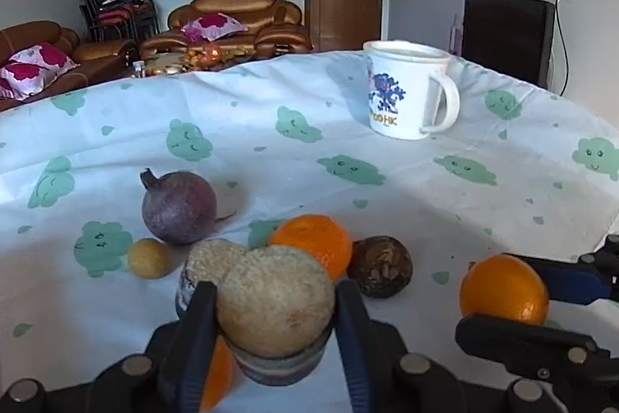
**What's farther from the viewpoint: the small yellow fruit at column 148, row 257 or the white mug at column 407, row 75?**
The white mug

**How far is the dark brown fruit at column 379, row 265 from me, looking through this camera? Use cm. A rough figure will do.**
~21 centimeters

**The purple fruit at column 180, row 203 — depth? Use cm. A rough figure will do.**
~24 centimeters

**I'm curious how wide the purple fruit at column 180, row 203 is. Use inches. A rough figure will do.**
~2 inches

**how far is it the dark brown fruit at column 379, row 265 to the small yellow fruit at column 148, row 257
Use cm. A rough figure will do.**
~14 centimeters

